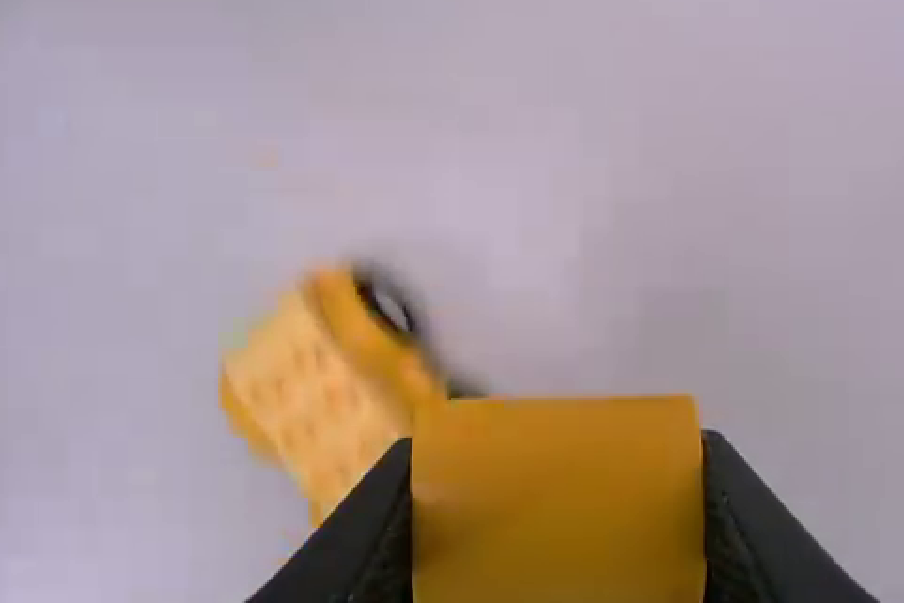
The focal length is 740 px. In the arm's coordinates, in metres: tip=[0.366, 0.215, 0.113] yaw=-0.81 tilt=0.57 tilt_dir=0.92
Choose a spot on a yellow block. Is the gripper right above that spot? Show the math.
Yellow block: at (559, 508)
Going straight down, the gripper lands at: (556, 476)
Error right in the image ≈ 0.002 m
Error up in the image ≈ 0.001 m
Image right, in the arm's axes = (cos(yaw), sin(yaw)) = (cos(-0.81), sin(-0.81)) = (0.689, -0.724)
Image up, in the arm's axes = (-sin(yaw), cos(yaw)) = (0.724, 0.689)
Move = error right · image right + error up · image up = 0.002 · (0.689, -0.724) + 0.001 · (0.724, 0.689) = (0.002, -0.001) m
Goal = tip + move = (0.366, 0.215) + (0.002, -0.001) = (0.368, 0.214) m
Distance to move = √(0.002² + (-0.001)²) = 0.002 m
Lined up (within 0.02 m)? 0.002 < 0.02, so yes
